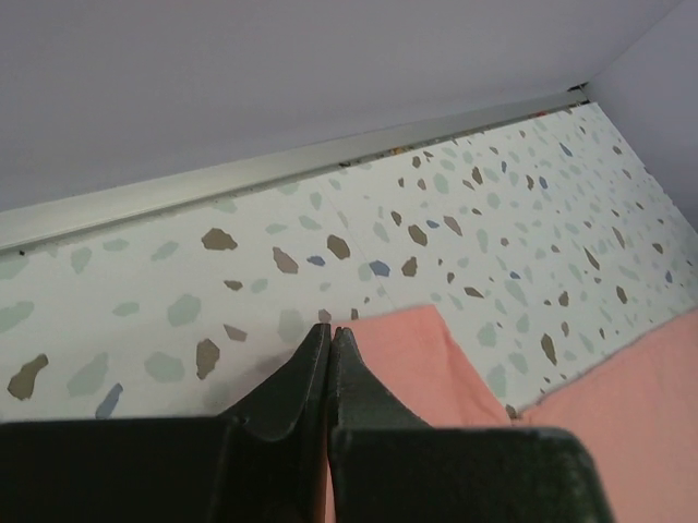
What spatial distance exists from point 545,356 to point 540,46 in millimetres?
280

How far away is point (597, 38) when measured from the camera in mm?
462

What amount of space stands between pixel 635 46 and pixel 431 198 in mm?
474

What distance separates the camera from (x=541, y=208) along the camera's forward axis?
0.416 m

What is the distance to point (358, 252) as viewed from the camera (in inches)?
11.41

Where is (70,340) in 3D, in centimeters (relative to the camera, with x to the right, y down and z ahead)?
(-13.1, 3.5, 19.3)

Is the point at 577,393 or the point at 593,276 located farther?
the point at 593,276

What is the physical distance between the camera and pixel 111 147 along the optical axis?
21.0cm

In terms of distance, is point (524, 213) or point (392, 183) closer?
point (392, 183)

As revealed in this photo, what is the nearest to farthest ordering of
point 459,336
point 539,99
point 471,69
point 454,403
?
1. point 454,403
2. point 459,336
3. point 471,69
4. point 539,99

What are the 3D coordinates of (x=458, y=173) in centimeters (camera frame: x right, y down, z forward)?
(9.2, -8.2, 38.0)

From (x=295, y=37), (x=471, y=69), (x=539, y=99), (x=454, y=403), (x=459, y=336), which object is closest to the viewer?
(x=295, y=37)

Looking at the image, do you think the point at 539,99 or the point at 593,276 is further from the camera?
the point at 539,99

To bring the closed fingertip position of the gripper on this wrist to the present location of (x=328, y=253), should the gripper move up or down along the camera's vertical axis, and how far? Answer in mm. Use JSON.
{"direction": "up", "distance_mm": 32}

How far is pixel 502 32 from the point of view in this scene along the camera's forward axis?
32.2cm

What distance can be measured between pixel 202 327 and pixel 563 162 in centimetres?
43.2

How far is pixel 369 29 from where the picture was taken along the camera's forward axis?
23.8cm

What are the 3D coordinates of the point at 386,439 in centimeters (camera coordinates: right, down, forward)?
(0.2, 1.3, 3.2)

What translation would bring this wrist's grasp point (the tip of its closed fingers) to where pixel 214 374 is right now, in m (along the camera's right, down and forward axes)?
(-0.064, 0.031, 0.067)

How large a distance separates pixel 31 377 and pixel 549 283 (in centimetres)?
36.4

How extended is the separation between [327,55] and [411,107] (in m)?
0.136

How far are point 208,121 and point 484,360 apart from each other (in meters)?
0.235

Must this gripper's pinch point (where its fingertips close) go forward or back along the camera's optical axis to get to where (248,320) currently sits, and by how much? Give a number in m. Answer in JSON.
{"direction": "forward", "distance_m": 0.086}

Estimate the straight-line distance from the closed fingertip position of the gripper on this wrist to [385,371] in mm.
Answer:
119

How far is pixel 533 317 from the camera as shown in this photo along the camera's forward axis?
13.47 inches

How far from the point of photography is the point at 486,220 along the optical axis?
0.369 m

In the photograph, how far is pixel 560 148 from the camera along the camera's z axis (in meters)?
0.488
